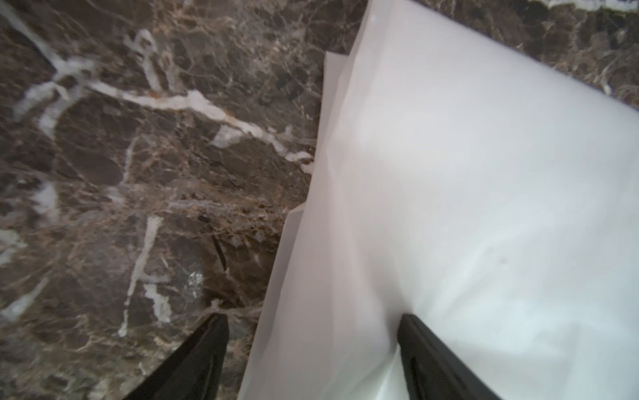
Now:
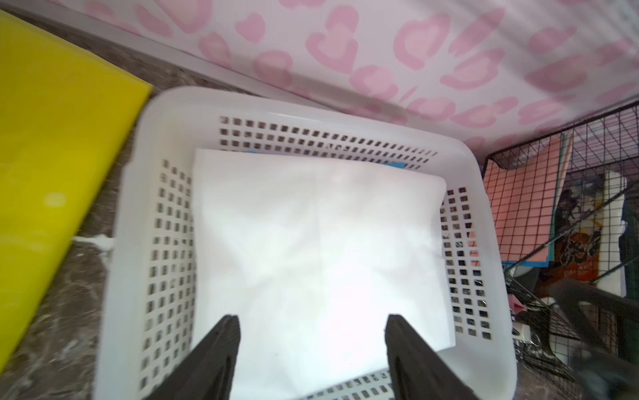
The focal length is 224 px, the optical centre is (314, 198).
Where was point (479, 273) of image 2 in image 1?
out of view
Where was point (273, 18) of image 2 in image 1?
out of view
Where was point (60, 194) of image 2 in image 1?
out of view
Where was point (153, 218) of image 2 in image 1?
out of view
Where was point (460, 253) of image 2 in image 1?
out of view
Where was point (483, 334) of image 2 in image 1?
out of view
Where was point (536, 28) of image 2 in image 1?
out of view
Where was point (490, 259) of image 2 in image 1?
out of view
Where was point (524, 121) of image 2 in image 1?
out of view
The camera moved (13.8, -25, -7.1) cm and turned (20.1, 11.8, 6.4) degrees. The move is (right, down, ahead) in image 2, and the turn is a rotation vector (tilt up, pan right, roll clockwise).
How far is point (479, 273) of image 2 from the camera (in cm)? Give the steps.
Match in image 1: out of view, so can't triangulate
Depth by eye ≈ 24.2 cm
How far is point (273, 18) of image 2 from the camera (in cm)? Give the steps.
Match in image 1: out of view, so can't triangulate
Depth by eye ≈ 22.7 cm
